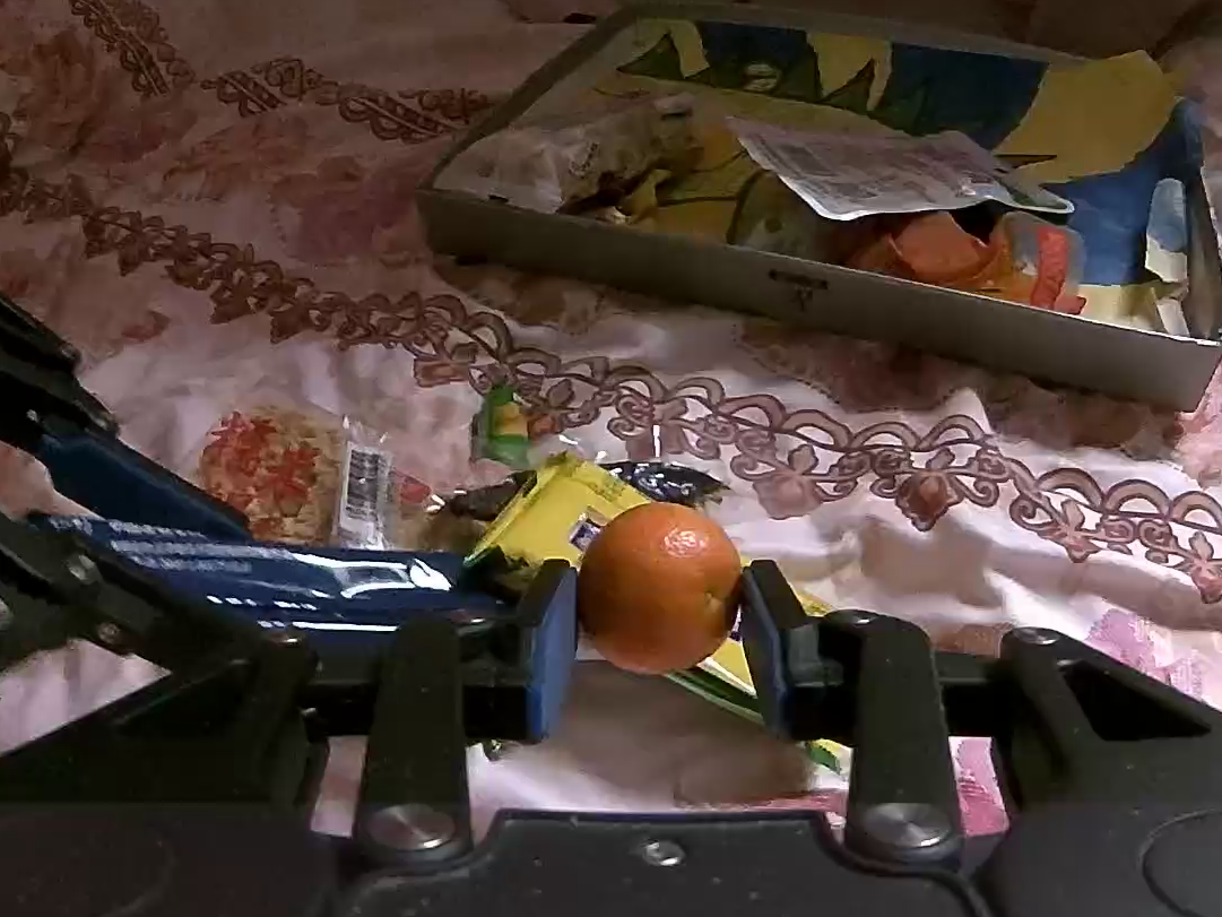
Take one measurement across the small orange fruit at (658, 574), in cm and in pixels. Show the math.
Real size ≈ 3.1 cm
Endpoints: (650, 673), (665, 503)
Size in the image = √((665 - 650)² + (673 - 503)²) = 171 px
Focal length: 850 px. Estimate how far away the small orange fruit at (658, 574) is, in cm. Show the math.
Depth = focal length · real size / size in the image = 850 · 3.1 / 171 = 15.4 cm
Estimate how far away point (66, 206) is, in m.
0.469
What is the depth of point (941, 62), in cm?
47.6
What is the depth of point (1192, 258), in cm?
32.5
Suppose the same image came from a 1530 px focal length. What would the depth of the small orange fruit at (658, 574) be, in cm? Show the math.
Depth = focal length · real size / size in the image = 1530 · 3.1 / 171 = 27.7 cm
